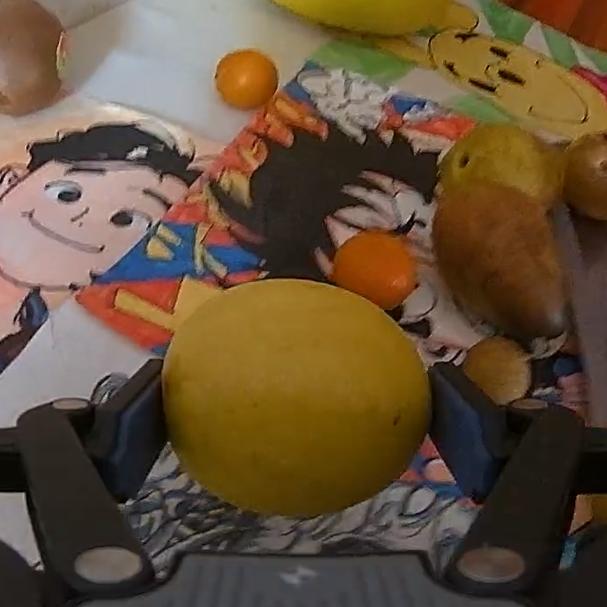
**Tell me how wide the large yellow fruit at <296, 395> is. No need to be exact.**
5 cm

**the large yellow fruit at <296, 395> vs the small orange fruit at <374, 267>, which is further away**
The small orange fruit

